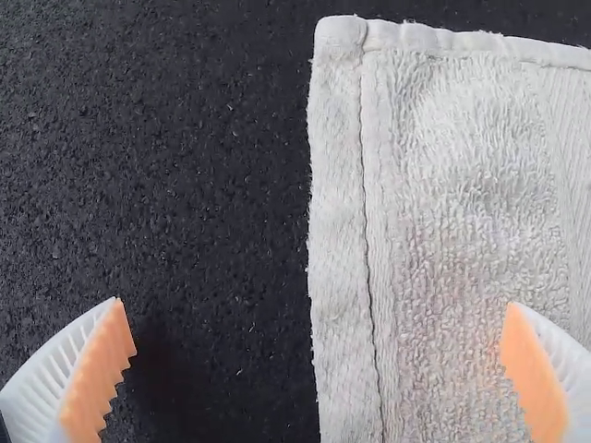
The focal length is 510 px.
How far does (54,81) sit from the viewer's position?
0.419ft

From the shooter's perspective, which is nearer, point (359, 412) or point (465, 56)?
point (359, 412)

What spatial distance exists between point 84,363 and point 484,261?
91mm

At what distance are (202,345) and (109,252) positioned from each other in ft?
0.107

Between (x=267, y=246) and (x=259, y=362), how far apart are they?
2.6 centimetres

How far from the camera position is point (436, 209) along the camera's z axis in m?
0.116

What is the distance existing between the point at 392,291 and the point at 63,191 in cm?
8.8

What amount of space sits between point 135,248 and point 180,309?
0.062 ft

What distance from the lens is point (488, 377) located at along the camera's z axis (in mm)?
107

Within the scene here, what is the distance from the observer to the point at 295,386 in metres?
0.109

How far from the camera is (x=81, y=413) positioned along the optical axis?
82mm

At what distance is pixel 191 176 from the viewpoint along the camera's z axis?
120mm

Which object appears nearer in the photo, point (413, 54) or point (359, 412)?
point (359, 412)

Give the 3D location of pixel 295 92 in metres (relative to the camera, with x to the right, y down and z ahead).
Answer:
(-0.006, -0.035, 0.126)

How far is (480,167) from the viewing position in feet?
0.388

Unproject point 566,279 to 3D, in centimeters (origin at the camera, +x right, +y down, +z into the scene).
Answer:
(6.2, 1.2, 11.2)

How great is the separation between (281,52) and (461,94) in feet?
0.160

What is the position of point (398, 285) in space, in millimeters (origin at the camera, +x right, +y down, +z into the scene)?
(18, 12, 112)

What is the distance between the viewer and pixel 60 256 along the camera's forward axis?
115 millimetres

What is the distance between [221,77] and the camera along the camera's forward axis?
0.416 ft
